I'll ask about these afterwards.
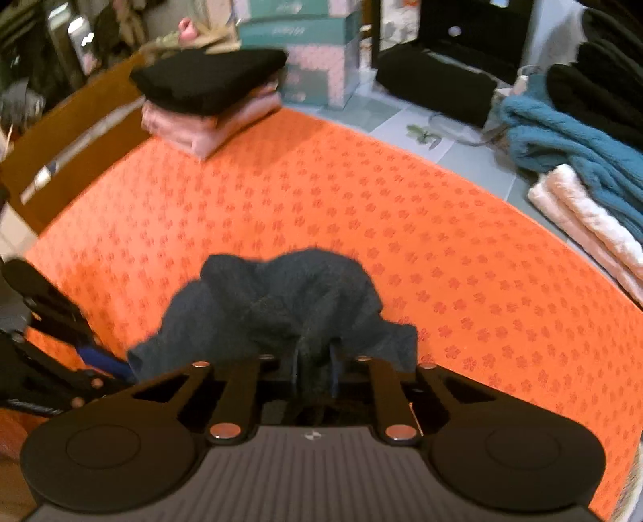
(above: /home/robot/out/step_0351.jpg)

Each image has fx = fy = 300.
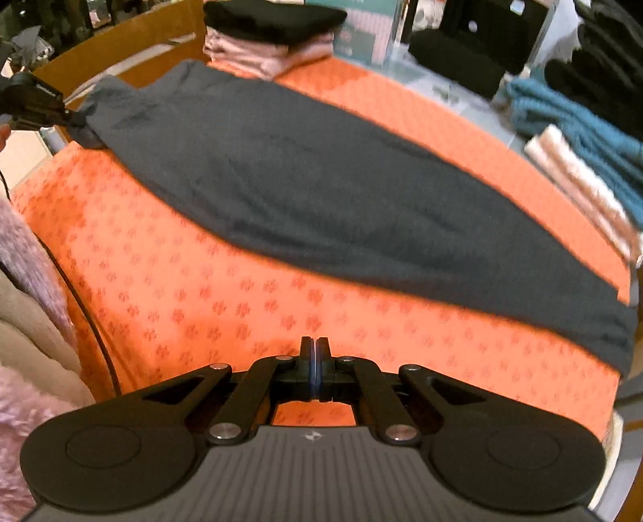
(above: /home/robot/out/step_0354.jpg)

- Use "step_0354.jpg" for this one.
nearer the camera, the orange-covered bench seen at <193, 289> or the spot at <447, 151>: orange-covered bench seen at <193, 289>
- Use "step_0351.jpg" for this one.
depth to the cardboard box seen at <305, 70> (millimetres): 357
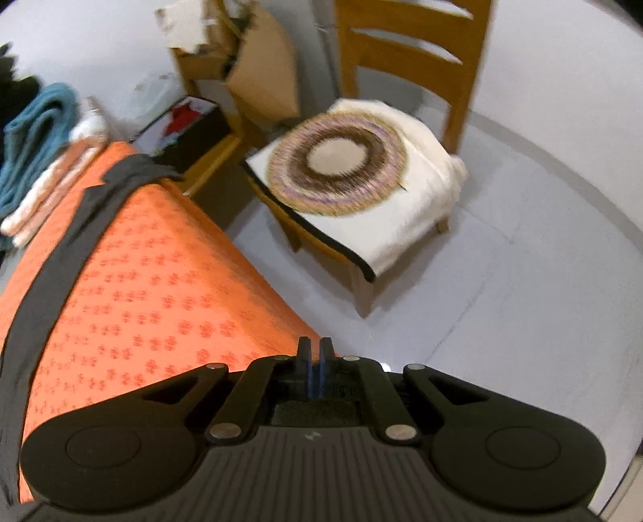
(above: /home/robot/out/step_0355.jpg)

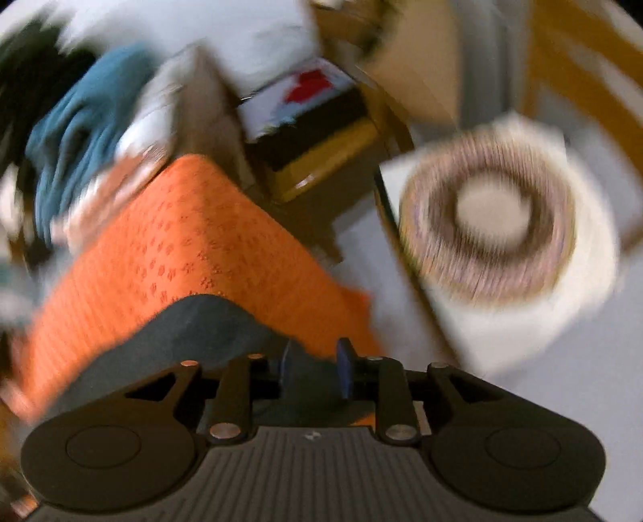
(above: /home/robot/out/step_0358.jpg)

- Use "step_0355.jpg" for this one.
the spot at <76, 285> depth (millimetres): 259
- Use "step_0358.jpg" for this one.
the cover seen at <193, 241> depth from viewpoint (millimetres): 250
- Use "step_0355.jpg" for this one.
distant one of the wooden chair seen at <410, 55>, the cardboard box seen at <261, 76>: cardboard box
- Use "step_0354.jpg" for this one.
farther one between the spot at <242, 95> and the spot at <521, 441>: spot at <242, 95>
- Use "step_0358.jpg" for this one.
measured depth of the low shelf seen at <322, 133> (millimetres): 667
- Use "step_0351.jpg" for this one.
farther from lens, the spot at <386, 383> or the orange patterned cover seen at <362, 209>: orange patterned cover seen at <362, 209>
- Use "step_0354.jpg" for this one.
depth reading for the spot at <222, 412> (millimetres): 62
